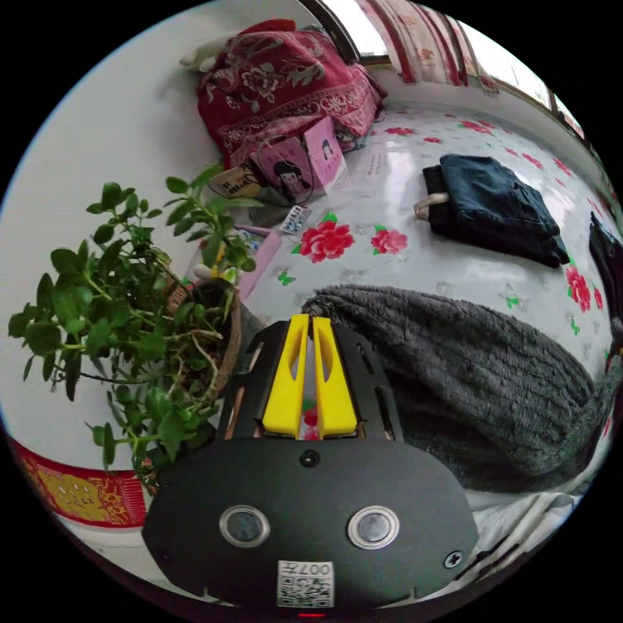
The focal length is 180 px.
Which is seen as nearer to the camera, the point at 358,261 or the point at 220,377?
the point at 220,377

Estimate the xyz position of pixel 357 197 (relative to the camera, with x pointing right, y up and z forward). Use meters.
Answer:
(0.117, 0.314, 0.412)

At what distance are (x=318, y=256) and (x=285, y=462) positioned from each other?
39.2 cm

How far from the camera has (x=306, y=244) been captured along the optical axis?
417 millimetres

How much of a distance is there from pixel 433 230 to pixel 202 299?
1.505ft

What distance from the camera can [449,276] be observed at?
27.0cm

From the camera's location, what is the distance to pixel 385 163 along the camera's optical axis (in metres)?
0.430

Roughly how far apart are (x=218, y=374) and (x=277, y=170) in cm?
54.6

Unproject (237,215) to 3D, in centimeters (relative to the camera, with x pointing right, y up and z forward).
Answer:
(-29.1, 38.8, 59.5)

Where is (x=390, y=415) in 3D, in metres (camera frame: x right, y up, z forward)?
(0.031, -0.039, 0.064)

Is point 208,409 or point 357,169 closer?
point 208,409

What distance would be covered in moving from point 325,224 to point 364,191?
151 millimetres

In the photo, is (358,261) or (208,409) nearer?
(208,409)

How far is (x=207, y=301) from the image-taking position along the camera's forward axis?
11.00 inches

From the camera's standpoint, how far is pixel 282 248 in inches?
17.54

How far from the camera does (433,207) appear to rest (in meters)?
0.280

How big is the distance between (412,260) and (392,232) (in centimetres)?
8.3

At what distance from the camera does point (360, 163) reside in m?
0.469

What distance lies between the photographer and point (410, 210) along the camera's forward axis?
1.124 ft

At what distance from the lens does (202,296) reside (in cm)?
27.5

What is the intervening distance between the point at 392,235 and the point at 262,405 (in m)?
0.389

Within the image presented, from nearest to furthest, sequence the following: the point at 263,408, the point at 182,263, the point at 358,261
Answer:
1. the point at 263,408
2. the point at 358,261
3. the point at 182,263

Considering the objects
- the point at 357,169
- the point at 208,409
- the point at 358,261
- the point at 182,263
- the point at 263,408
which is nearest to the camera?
the point at 263,408
